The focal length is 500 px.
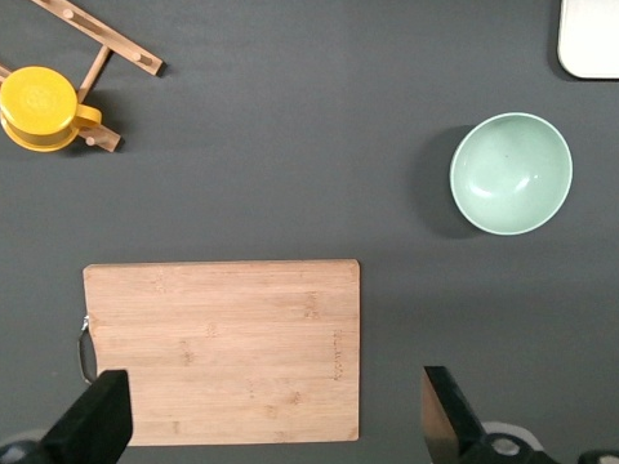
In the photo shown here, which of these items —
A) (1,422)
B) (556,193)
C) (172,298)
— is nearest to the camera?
(556,193)

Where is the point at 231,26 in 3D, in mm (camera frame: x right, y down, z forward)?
(-88, -231, 551)

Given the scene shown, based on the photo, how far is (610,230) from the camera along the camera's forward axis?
2.010ft

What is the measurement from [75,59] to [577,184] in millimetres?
606

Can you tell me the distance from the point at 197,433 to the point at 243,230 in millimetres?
270

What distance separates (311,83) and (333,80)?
2.5cm

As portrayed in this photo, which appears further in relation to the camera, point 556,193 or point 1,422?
point 1,422

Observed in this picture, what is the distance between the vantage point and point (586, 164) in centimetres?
59.4

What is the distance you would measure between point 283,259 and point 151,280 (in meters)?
0.16

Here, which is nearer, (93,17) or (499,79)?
(93,17)

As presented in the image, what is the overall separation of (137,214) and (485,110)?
16.90 inches

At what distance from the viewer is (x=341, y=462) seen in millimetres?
673

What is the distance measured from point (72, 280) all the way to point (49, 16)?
30.7 cm

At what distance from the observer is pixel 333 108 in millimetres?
574

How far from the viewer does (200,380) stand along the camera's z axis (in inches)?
24.75

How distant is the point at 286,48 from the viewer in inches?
21.95

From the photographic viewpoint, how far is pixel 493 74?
1.867ft

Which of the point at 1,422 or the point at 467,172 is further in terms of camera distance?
the point at 1,422

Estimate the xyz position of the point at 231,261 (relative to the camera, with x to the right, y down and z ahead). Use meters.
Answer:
(-0.095, 0.035, 0.609)

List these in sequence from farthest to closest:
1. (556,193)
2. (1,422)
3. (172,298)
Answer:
(1,422), (172,298), (556,193)

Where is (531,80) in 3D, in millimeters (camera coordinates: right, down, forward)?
(259, -177, 572)

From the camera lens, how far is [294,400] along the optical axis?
0.64 meters

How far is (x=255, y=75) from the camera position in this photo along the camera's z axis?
0.56 metres
